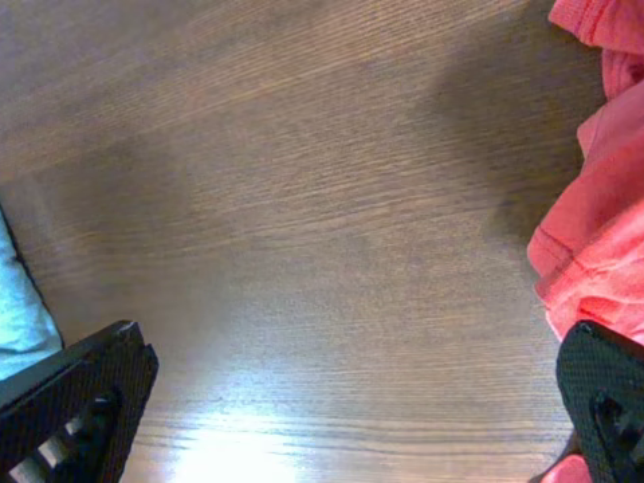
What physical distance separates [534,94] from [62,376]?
249mm

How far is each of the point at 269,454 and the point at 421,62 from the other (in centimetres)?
32.1

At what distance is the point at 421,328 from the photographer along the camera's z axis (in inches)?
11.38

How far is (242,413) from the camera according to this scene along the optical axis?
367 mm

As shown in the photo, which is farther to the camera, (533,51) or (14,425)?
(533,51)

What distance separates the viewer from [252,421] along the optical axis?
364mm

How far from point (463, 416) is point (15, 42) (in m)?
0.45

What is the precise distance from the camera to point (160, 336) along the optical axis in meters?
0.38

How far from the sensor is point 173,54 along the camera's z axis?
315 mm

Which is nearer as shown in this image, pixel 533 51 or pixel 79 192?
pixel 533 51

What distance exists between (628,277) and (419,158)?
139 millimetres

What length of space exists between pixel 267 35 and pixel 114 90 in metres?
0.14

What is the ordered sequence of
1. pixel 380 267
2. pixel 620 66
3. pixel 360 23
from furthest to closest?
pixel 380 267
pixel 360 23
pixel 620 66

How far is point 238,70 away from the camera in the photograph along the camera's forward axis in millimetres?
299

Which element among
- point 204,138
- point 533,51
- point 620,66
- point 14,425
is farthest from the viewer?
point 204,138

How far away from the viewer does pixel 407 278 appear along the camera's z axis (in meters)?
0.28

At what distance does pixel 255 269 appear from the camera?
1.081 feet

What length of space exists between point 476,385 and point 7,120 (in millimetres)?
439

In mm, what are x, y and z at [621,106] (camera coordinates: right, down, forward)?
(138, -62, 188)

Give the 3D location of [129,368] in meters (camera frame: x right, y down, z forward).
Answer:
(-0.039, 0.026, 0.092)

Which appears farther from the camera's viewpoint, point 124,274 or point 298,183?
point 124,274

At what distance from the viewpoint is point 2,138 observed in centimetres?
40.1

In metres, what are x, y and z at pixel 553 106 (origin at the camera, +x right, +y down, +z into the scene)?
(0.128, -0.075, 0.230)
